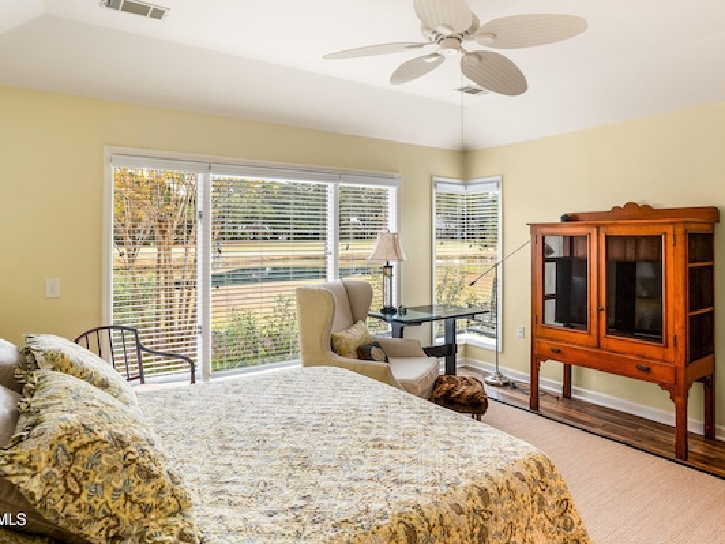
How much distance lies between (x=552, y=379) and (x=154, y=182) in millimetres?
3922

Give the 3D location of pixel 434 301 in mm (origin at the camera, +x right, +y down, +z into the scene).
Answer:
(784, 328, 5346)

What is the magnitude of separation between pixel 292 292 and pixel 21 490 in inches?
134

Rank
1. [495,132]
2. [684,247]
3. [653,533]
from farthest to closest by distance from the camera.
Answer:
1. [495,132]
2. [684,247]
3. [653,533]

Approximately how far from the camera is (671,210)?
12.3 feet

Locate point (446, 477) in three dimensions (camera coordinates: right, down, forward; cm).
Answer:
(25, 62, 147)

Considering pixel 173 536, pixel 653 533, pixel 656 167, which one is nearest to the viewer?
pixel 173 536

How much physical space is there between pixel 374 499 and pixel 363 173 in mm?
3711

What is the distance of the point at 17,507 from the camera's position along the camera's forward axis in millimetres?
1020

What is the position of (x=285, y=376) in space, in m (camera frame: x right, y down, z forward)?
(-0.42, 0.57, 2.65)

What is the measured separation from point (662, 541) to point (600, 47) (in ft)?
9.48

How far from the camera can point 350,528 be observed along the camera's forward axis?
1212mm

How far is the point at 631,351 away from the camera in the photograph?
11.5ft

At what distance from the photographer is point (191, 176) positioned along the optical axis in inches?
149

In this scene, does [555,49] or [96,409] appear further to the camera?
[555,49]

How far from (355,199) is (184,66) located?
76.8 inches

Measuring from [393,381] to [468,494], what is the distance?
1.82 m

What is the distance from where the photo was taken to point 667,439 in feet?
11.6

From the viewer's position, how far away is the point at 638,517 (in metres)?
2.54

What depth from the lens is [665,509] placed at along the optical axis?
262 centimetres

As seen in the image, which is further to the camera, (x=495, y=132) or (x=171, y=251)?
(x=495, y=132)

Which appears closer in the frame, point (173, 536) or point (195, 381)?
point (173, 536)

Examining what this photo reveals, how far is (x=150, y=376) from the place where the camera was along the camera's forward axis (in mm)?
3626
